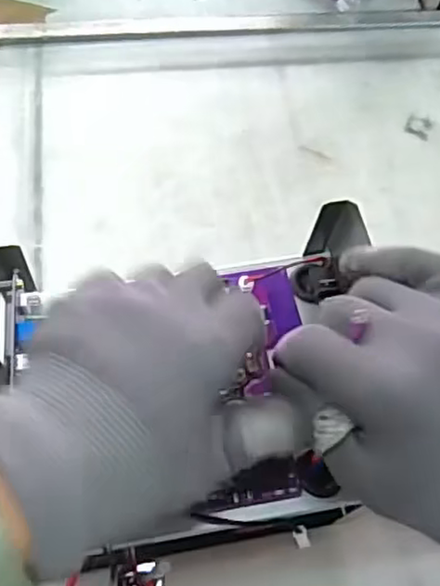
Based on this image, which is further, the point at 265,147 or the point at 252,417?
the point at 265,147

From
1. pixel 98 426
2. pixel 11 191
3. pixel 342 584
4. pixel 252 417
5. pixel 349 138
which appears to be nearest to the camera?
pixel 98 426

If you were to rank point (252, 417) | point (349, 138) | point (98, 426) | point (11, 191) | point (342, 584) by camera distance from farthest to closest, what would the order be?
point (349, 138), point (11, 191), point (342, 584), point (252, 417), point (98, 426)

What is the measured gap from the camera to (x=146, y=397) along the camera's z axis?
0.760 ft

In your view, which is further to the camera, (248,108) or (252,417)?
(248,108)

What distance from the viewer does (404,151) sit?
62.7cm

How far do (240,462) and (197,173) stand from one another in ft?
1.22

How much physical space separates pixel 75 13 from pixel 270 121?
0.815 feet

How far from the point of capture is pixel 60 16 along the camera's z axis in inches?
25.82

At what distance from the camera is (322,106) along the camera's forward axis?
64.0 cm

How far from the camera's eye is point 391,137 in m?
0.63

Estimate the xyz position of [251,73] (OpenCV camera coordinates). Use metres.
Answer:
(0.033, -0.231, 0.655)

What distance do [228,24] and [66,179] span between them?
0.27m

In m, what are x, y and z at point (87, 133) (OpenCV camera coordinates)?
(-0.129, -0.156, 0.606)

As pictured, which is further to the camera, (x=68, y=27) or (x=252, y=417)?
(x=68, y=27)

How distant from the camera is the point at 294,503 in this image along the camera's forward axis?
0.35 metres

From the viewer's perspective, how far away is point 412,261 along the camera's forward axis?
0.30 m

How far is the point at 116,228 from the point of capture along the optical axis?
0.56 meters

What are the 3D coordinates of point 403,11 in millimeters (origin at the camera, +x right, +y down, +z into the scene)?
(209, -321, 714)

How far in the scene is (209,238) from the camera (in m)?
0.56

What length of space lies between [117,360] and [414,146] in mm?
491

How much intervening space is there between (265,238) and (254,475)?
0.28 metres

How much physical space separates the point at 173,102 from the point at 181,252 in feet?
0.58
